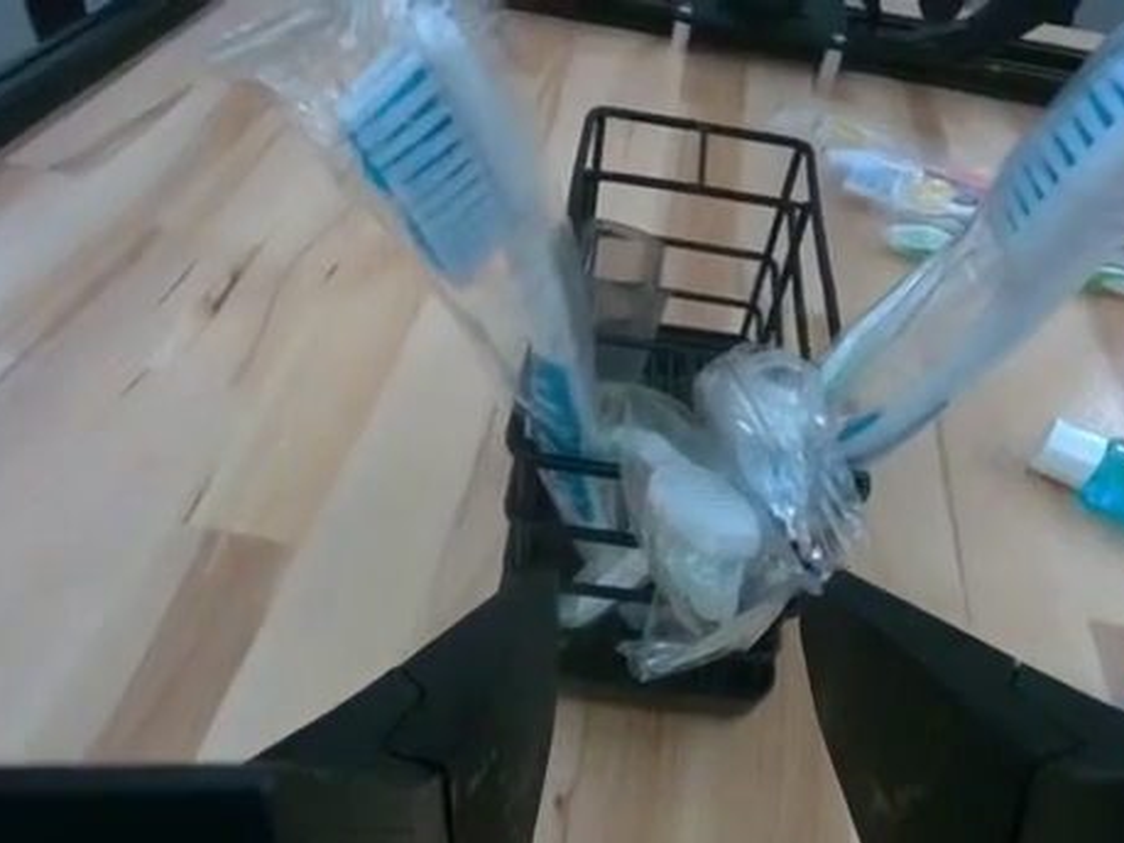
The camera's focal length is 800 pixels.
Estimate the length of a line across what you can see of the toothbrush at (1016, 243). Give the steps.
Actual size ~ 1.6 cm
Edge pixels: (981, 211), (1072, 293)
Size in the image = sqrt((1072 - 981)**2 + (293 - 211)**2) = 122 px
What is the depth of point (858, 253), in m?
0.406
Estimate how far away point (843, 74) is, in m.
0.561
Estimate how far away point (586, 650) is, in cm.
21.6
